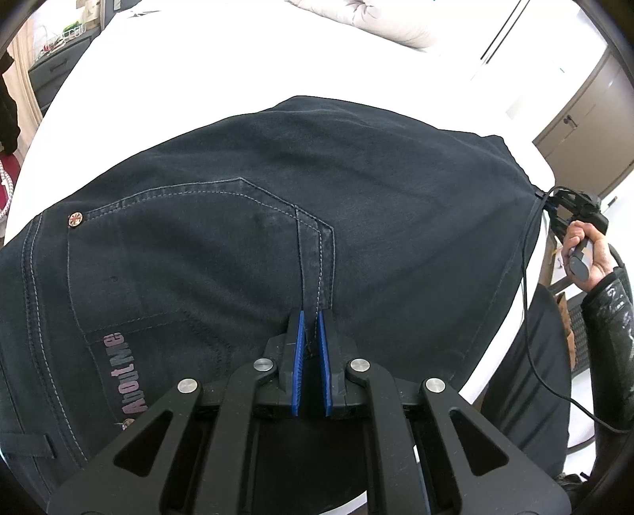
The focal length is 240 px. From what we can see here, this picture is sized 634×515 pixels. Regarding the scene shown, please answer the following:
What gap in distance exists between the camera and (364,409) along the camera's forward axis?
0.229 feet

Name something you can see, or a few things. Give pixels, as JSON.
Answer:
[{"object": "black cable", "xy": [525, 321]}, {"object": "brown cabinet", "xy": [583, 119]}, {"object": "white bed", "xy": [198, 60]}]

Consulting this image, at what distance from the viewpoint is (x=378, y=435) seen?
4.9 cm

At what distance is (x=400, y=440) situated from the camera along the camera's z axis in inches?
1.82
